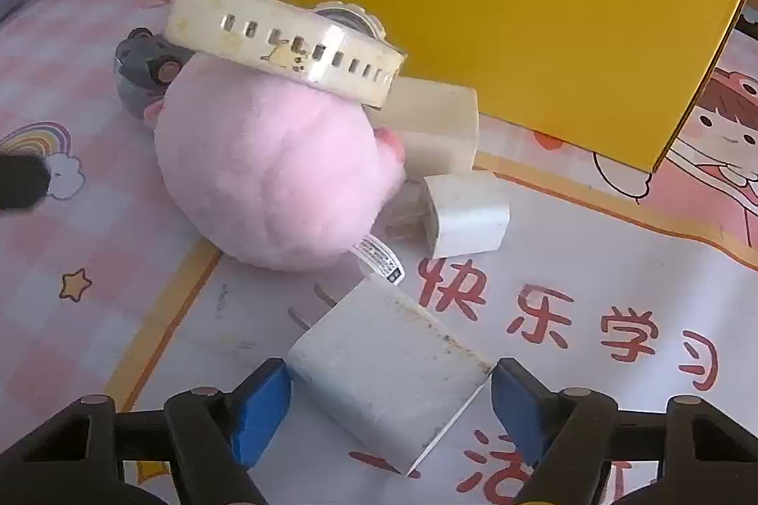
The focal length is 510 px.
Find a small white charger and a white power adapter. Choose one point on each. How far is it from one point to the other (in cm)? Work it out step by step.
Small white charger: at (466, 218), depth: about 18.2 cm
White power adapter: at (390, 372), depth: about 13.2 cm
Gap in the image plane: about 5.2 cm
Depth gap = 18.2 - 13.2 = 5.0 cm
Distance = sqrt(gap in the image plane^2 + depth gap^2) = sqrt(5.2^2 + 5.0^2) = 7.2 cm
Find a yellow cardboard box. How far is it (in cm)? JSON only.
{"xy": [471, 1], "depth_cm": 20.7}
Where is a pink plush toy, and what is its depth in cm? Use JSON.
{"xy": [271, 177], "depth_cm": 14.0}
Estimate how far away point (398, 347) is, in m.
0.136
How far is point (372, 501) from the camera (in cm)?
14.5
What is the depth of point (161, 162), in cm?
17.6
